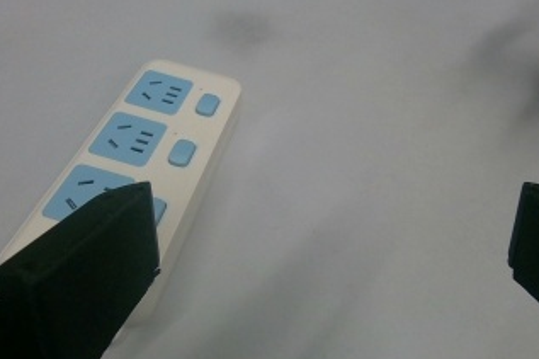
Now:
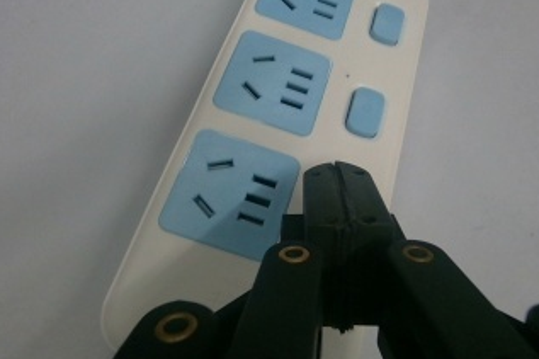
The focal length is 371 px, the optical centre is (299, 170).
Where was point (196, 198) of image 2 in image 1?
[67, 199]
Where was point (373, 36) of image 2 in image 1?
[197, 112]
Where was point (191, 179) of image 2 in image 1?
[66, 190]
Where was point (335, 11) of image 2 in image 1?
[175, 99]
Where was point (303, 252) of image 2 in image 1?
on the gripper
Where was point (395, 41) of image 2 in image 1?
[211, 114]
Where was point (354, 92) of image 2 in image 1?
[177, 142]
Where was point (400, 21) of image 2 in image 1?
[216, 102]
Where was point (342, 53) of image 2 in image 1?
[175, 122]
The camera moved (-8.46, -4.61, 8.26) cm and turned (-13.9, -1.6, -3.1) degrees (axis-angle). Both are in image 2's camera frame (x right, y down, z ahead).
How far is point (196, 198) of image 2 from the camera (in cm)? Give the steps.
Same point in image 1: (67, 199)
Lens distortion: small
Corrected for the turn = (67, 199) rotated by (13.9, 1.6, 3.1) degrees = (79, 96)
Disparity in x = 79 - 196 = -117 px
Pixels from centre = 79 - 299 = -220 px
Depth = (focal length * move right - pixels from centre * move ahead) / disparity = (371 * (-8.46) - (-220) * 8.26) / (-117) = (-3138.66 - (-1817.2)) / (-117) = -1321.46 / (-117) = 11.3 cm
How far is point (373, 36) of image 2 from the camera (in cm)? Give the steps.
Same point in image 1: (197, 112)
Lens distortion: small
Corrected for the turn = (197, 112) rotated by (13.9, 1.6, 3.1) degrees = (207, 9)
Disparity in x = 207 - 373 = -166 px
Pixels from centre = 207 - 299 = -92 px
Depth = (focal length * move right - pixels from centre * move ahead) / disparity = (371 * (-8.46) - (-92) * 8.26) / (-166) = (-3138.66 - (-759.92)) / (-166) = -2378.74 / (-166) = 14.3 cm
